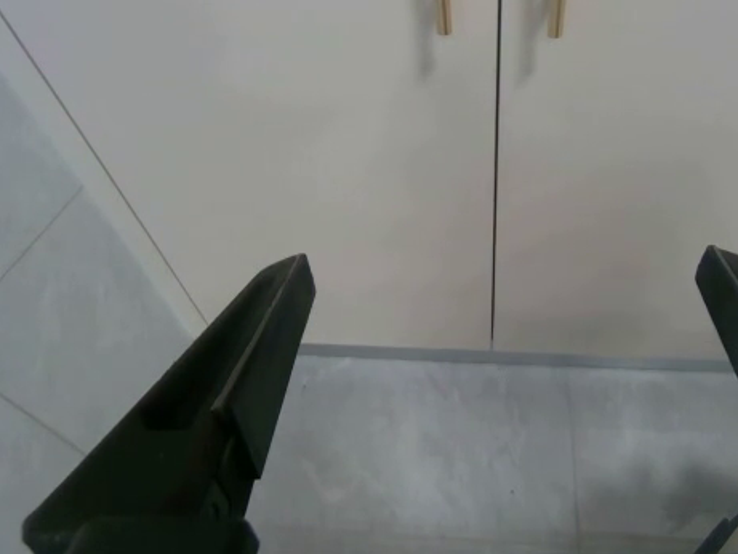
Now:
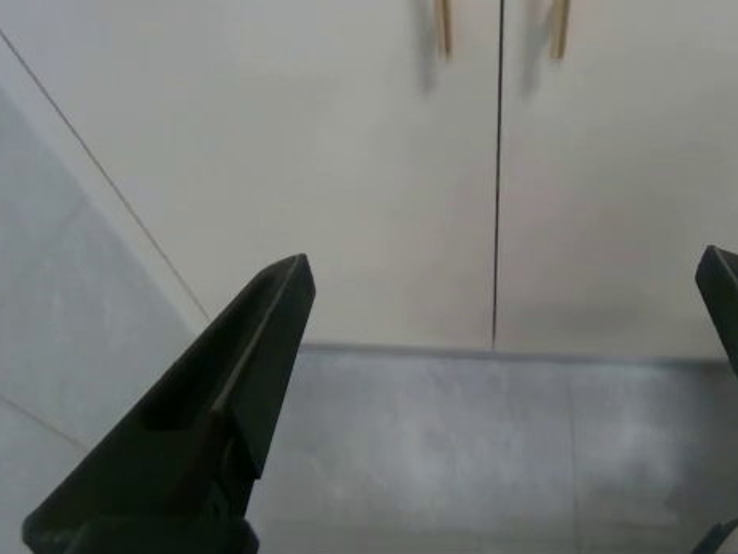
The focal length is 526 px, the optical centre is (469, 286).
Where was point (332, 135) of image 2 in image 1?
[329, 122]
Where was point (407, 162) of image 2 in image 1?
[405, 151]
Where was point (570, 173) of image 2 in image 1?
[568, 162]
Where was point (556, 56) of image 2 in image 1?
[553, 36]
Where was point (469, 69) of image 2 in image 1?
[467, 53]
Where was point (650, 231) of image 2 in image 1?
[650, 224]
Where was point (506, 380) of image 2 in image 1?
[505, 384]
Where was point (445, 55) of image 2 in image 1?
[444, 33]
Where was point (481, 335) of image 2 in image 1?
[479, 336]
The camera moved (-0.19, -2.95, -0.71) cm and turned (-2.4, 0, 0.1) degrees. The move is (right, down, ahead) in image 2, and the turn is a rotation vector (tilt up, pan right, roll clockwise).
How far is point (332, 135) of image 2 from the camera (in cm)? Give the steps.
Match in image 1: (329, 122)
Lens distortion: small
With the camera's turn undone = (329, 122) rotated by (2.4, 0, -0.1) degrees = (327, 98)
Parallax in y = 98 - 135 = -37 px
Pixels from centre = 98 - 286 = -188 px
Depth = (focal length * move down - pixels from centre * move ahead) / parallax = (526 * (-2.95) - (-188) * (-0.71)) / (-37) = (-1551.7 - 133.48) / (-37) = -1685.18 / (-37) = 45.5 cm
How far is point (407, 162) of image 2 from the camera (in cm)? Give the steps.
Match in image 1: (405, 151)
Lens distortion: small
With the camera's turn undone = (405, 151) rotated by (2.4, 0, -0.1) degrees = (404, 127)
Parallax in y = 127 - 162 = -35 px
Pixels from centre = 127 - 286 = -159 px
Depth = (focal length * move down - pixels from centre * move ahead) / parallax = (526 * (-2.95) - (-159) * (-0.71)) / (-35) = (-1551.7 - 112.89) / (-35) = -1664.59 / (-35) = 47.6 cm
